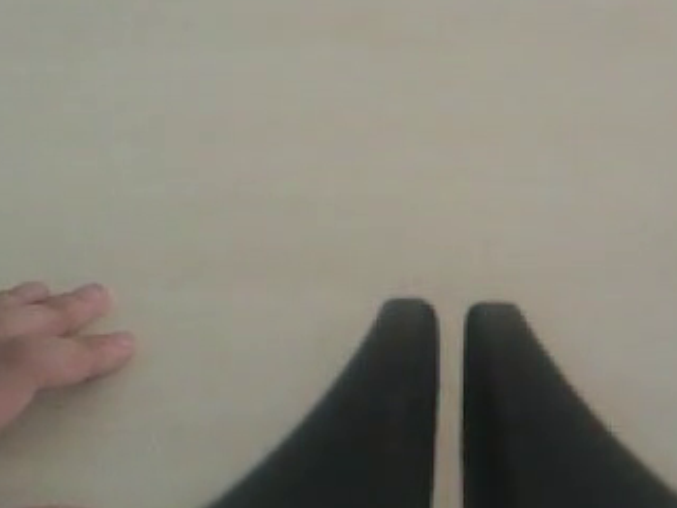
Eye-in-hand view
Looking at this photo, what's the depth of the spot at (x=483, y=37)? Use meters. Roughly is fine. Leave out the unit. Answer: 0.55
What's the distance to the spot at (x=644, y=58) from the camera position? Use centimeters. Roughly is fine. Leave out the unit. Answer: 53
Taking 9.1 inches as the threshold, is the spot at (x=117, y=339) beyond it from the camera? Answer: Yes.
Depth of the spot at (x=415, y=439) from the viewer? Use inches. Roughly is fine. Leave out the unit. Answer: 3
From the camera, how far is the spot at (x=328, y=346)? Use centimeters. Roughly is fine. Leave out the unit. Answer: 39
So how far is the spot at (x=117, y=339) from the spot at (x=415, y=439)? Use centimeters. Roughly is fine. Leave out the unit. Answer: 32
